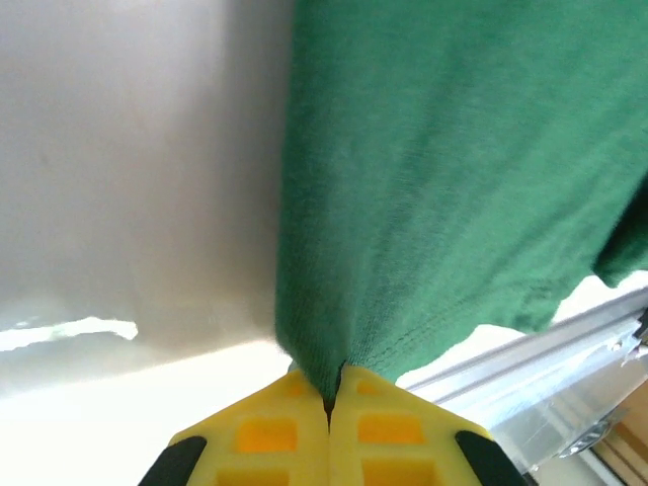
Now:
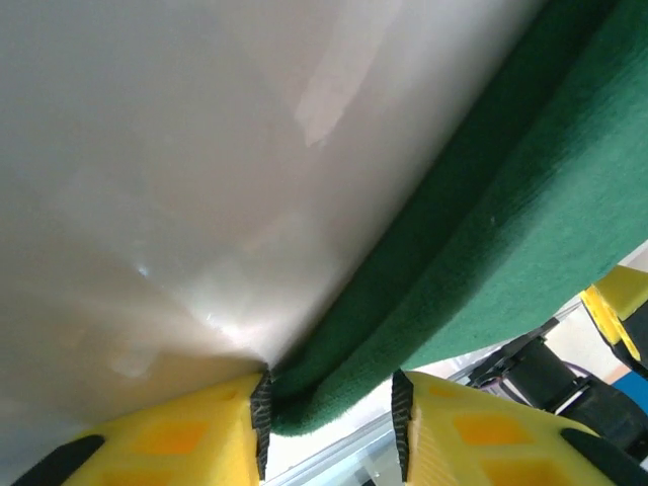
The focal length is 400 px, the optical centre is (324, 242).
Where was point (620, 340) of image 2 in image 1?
out of view
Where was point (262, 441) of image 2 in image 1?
on the gripper
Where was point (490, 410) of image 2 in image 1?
on the gripper
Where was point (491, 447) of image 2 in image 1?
on the gripper
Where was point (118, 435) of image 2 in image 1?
on the gripper
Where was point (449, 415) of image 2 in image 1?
on the gripper
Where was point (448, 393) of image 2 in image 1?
on the gripper
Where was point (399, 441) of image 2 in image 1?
on the gripper
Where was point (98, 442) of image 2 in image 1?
on the gripper
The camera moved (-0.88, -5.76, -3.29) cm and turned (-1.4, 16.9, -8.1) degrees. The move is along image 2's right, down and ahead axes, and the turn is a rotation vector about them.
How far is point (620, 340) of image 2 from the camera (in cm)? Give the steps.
Match in image 1: out of view, so can't triangulate
Depth: about 27.4 cm
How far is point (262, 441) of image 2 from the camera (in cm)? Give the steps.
Match in image 1: it moves with the camera, so can't triangulate
Depth: about 8.2 cm
